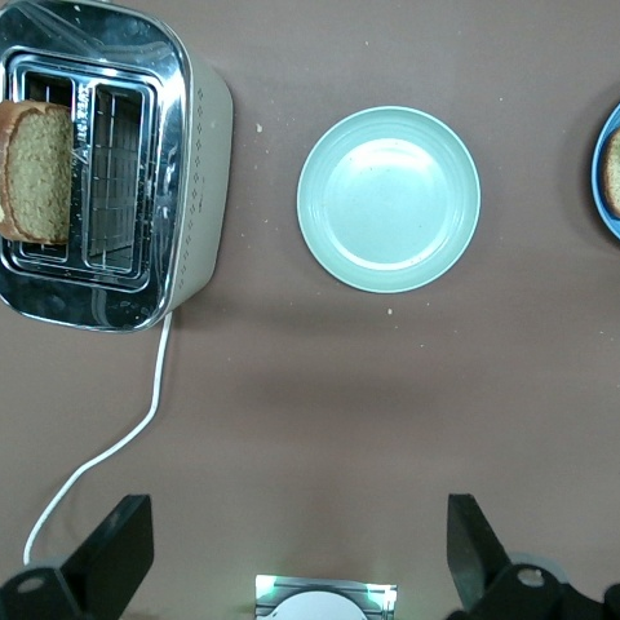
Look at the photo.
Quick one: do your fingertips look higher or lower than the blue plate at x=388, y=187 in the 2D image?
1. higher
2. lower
2. lower
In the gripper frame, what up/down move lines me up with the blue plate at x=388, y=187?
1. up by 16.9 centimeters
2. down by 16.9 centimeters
1. up by 16.9 centimeters
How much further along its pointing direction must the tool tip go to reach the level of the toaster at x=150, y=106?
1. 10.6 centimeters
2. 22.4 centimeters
2. 22.4 centimeters
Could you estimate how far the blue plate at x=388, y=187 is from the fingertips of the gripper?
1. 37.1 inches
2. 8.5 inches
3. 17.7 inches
3. 17.7 inches
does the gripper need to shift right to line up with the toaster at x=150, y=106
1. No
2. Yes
1. No
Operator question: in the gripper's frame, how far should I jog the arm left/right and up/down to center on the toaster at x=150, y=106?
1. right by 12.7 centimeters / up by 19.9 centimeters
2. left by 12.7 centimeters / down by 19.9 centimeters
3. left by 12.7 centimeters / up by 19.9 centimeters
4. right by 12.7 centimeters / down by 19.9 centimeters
3. left by 12.7 centimeters / up by 19.9 centimeters
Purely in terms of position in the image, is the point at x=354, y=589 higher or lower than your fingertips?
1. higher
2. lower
2. lower
